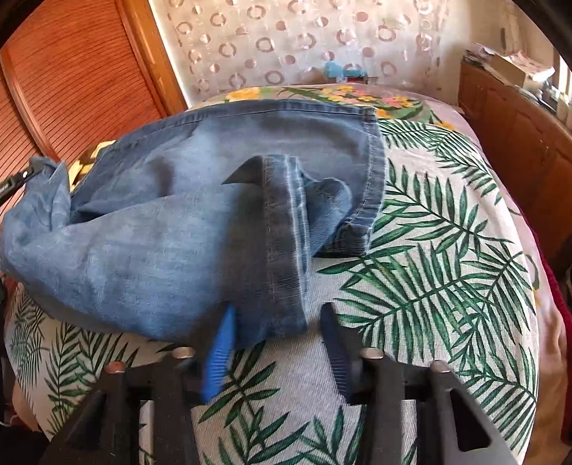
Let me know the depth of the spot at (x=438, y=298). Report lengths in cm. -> 14.4 cm.
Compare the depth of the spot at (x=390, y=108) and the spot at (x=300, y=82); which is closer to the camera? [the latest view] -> The spot at (x=390, y=108).
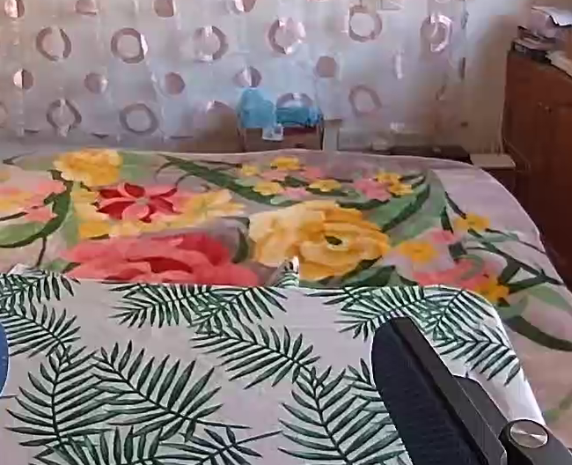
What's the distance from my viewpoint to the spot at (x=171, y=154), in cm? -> 152.6 cm.
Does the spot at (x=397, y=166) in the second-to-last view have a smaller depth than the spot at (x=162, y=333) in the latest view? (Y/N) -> Y.
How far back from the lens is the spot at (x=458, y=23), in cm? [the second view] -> 196.8 cm.
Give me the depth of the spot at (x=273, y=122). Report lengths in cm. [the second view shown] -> 202.9 cm.
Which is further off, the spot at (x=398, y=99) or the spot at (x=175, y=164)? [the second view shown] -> The spot at (x=398, y=99).
